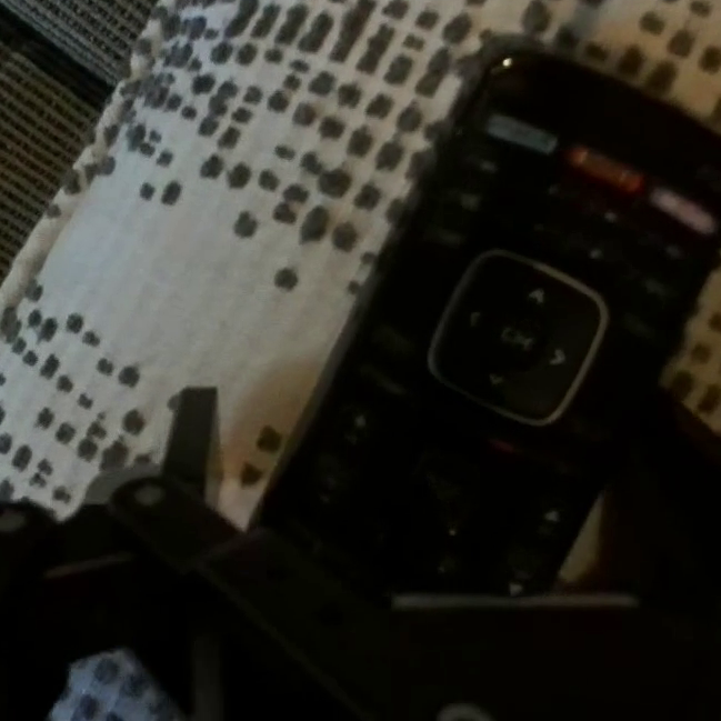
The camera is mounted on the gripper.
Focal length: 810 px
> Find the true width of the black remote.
~5.3 cm
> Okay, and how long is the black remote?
~9.9 cm
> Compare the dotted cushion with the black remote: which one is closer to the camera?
The black remote
